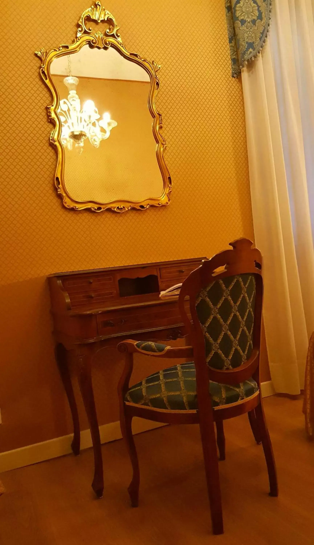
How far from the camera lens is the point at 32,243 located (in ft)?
7.97

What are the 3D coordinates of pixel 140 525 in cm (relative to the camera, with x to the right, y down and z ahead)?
(-7, 98, 168)

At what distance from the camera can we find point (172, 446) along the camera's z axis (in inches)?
94.5

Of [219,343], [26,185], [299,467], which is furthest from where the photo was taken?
[26,185]

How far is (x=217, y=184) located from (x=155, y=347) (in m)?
1.68

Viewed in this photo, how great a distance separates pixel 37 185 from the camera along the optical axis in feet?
8.04

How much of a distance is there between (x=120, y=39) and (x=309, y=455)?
2.61 meters

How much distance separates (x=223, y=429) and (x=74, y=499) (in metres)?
0.84

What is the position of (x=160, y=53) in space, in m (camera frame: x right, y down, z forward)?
(0.03, -1.44, 2.85)

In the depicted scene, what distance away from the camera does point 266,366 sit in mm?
3158

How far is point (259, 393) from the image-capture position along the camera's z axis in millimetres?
1779

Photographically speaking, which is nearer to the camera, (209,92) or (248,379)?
(248,379)

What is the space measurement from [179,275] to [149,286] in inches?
7.7

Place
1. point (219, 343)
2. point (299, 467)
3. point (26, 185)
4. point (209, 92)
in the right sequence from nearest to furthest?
point (219, 343)
point (299, 467)
point (26, 185)
point (209, 92)

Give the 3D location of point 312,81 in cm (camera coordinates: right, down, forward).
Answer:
(113, -139, 313)

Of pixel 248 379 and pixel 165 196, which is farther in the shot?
pixel 165 196

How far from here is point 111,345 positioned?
2.01 metres

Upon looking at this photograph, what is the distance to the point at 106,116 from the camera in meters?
2.65

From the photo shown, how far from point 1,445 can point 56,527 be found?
72cm

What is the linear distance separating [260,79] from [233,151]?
52 centimetres

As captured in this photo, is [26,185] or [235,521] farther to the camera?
[26,185]

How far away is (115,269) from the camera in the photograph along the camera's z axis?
2428mm

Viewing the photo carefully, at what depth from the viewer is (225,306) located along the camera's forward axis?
63.0 inches
